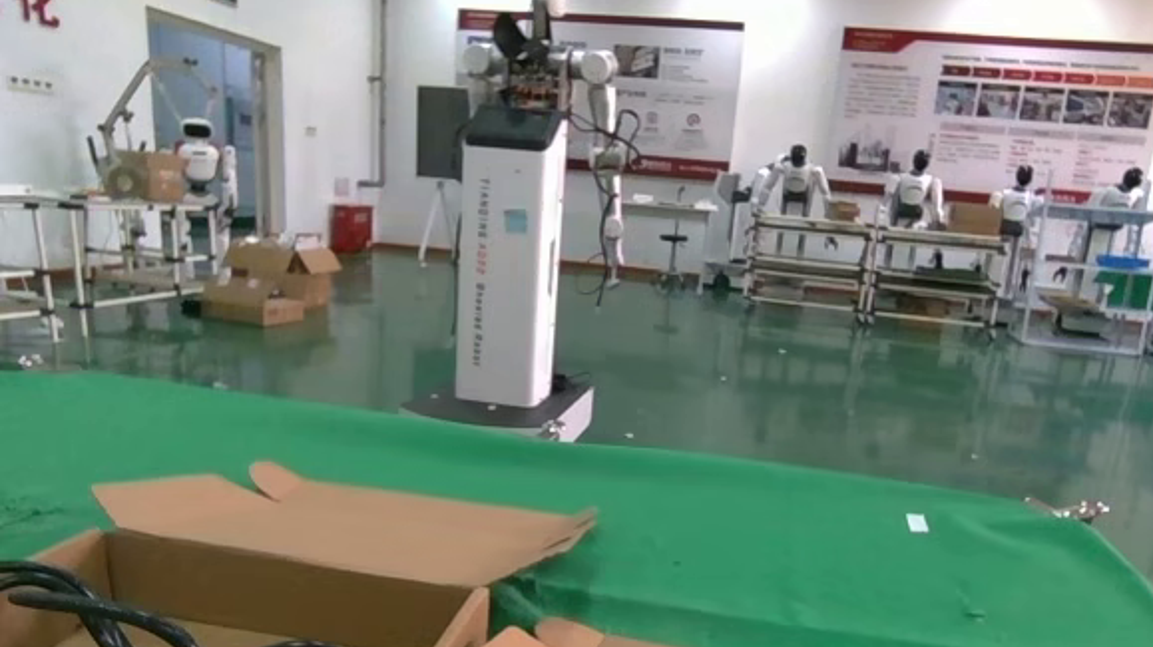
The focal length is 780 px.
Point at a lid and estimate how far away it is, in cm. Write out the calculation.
Location: (321, 522)
Edge pixels: (102, 485), (555, 553)
Apparent size = √((555 - 102)² + (553 - 485)²) = 458 px
True size ≈ 32.8 cm
Distance from the camera = focal length · true size / apparent size = 780 · 32.8 / 458 = 55.9 cm
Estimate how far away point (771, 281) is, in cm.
625.4
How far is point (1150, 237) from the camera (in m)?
5.654
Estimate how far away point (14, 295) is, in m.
4.127
